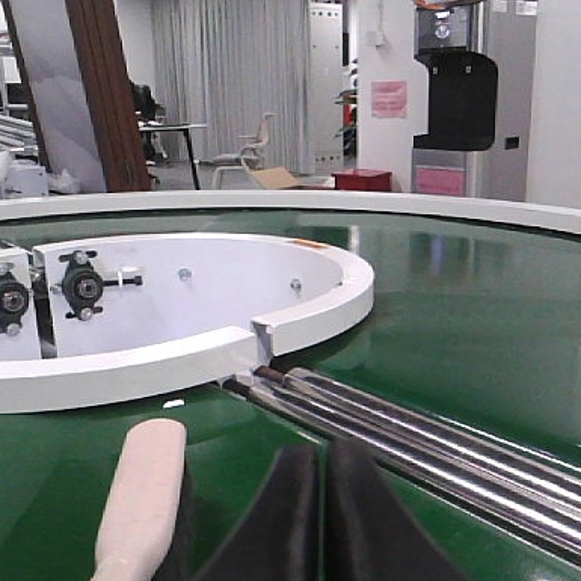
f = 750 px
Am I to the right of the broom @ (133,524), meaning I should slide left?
Yes.
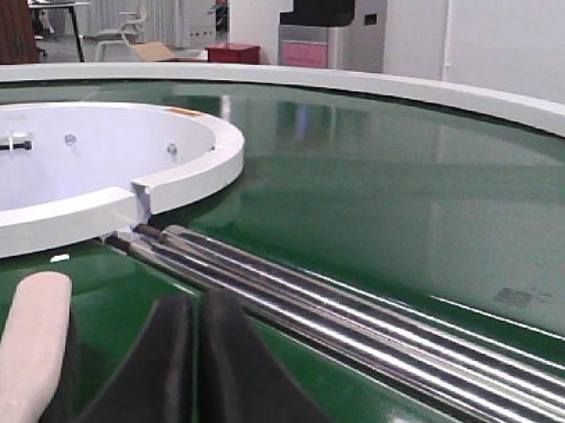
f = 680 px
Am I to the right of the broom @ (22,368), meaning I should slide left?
Yes.
